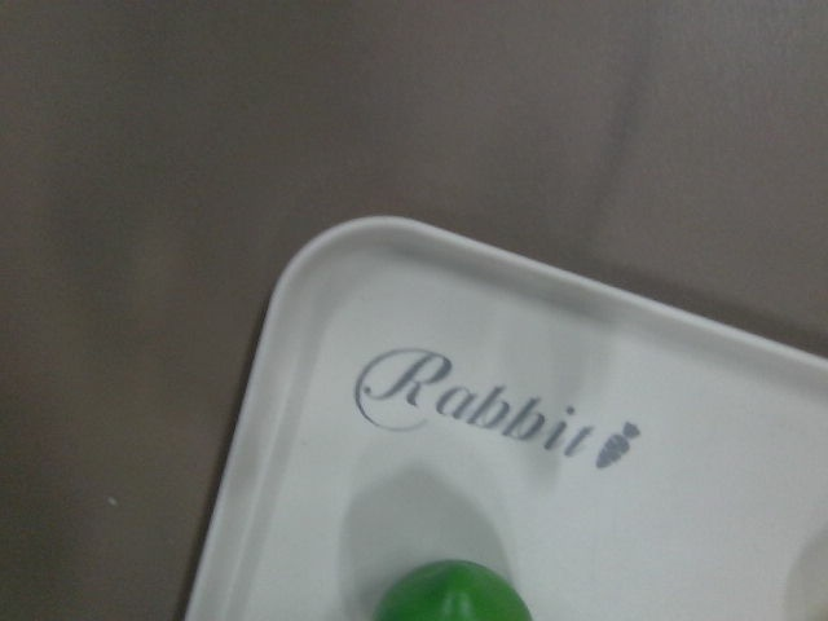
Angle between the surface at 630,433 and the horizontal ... 0°
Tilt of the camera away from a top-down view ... 7°
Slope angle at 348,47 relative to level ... 0°
